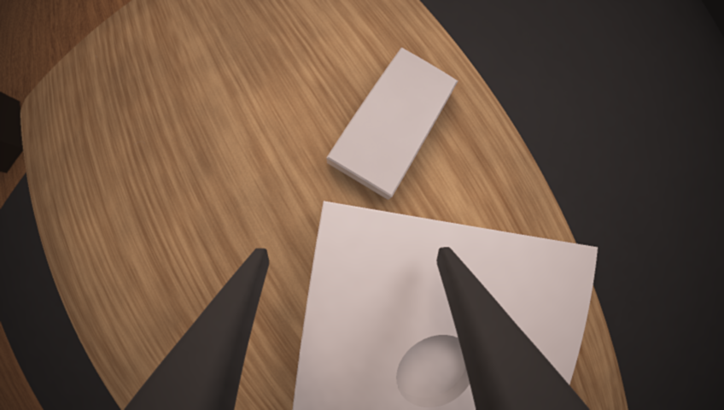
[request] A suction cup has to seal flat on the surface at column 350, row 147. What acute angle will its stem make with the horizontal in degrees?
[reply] About 90°
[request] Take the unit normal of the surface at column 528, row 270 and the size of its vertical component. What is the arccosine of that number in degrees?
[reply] About 0°
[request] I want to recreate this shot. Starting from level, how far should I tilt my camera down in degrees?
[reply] About 83°
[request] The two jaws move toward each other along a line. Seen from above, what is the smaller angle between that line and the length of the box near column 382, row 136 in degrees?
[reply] About 59°
